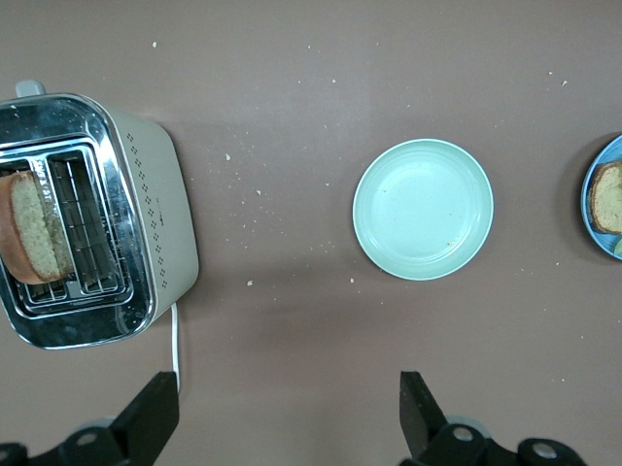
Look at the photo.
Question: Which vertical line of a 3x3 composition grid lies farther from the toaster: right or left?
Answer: right

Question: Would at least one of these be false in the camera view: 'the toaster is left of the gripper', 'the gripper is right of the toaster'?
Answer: no

